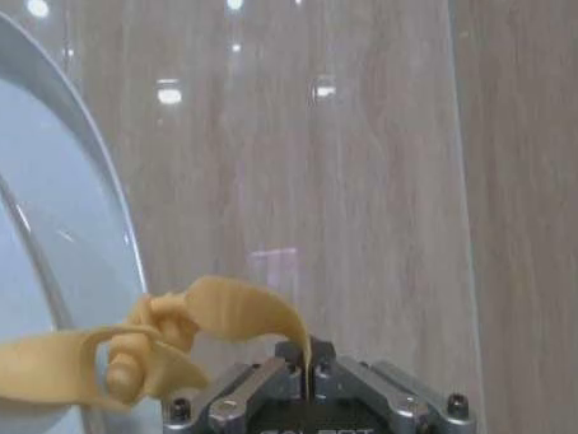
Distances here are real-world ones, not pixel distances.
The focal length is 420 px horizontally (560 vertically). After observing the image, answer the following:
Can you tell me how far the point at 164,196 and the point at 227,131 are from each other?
9.6 cm

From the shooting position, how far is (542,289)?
0.435 m

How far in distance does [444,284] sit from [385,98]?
0.190m

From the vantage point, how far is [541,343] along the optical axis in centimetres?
43.8

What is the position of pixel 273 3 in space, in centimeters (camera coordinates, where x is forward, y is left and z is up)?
(54.5, 2.1, 21.0)

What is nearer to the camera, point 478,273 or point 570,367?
point 570,367

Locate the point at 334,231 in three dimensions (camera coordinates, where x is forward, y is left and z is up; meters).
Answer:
(0.498, -0.055, -0.013)

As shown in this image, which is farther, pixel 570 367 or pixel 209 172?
pixel 209 172

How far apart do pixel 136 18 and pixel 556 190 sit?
0.507m

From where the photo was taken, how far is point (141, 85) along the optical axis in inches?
20.18

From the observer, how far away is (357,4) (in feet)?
1.818

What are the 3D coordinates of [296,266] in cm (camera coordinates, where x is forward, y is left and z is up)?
(48.8, -0.9, -4.4)

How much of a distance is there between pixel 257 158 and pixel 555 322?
350 millimetres

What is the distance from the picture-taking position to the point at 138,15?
1.731ft

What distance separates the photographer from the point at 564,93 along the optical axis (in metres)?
0.403

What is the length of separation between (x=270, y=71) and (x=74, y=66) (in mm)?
243

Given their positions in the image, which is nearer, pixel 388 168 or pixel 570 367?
pixel 570 367

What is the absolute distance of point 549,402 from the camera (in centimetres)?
42.7

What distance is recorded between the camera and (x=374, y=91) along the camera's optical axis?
0.534 metres

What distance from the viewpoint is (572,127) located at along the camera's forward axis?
0.395 meters

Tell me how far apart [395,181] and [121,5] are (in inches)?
15.13
